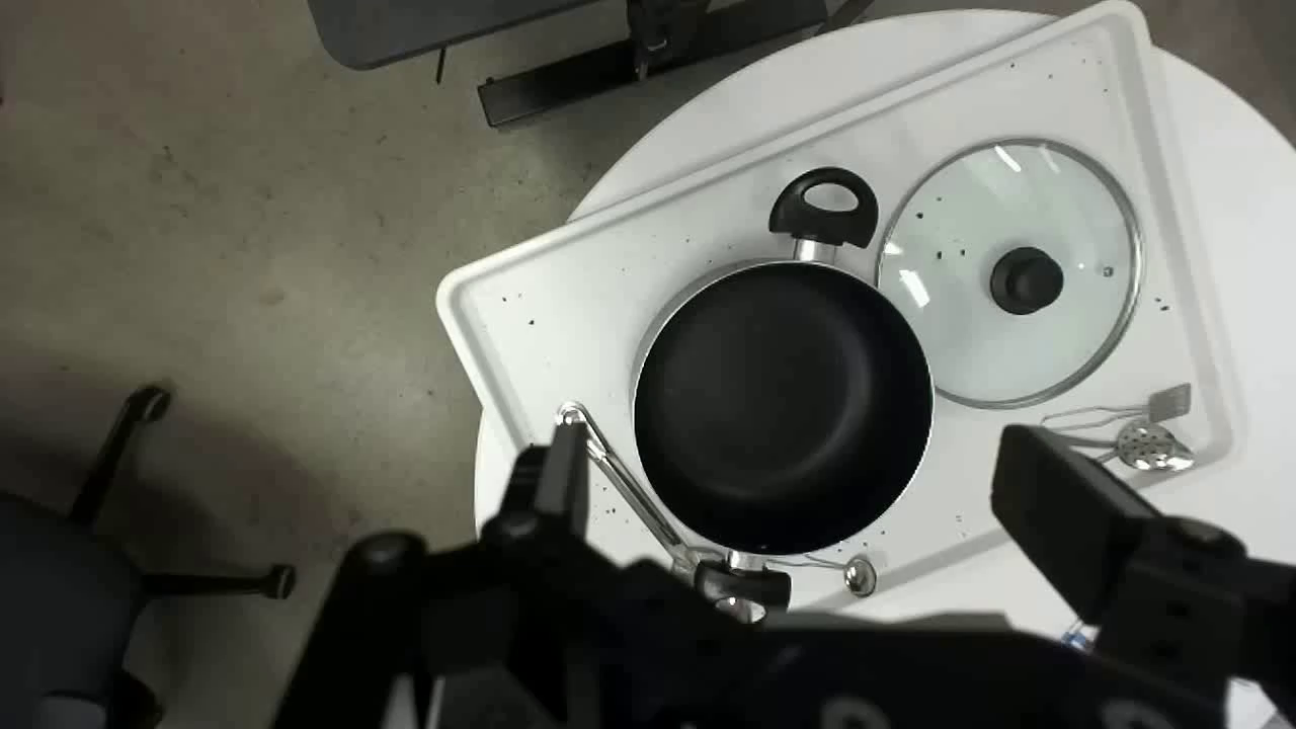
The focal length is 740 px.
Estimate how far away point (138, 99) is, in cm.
133.5
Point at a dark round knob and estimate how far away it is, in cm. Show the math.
Pixel: (1028, 271)
Edge pixels: (1011, 252), (1039, 308)
Apparent size = √((1039 - 1011)² + (308 - 252)²) = 63 px
True size ≈ 5.7 cm
Depth = focal length × true size / apparent size = 740 × 5.7 / 63 = 67.0 cm
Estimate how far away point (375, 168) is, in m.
1.381
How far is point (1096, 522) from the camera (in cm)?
12.8
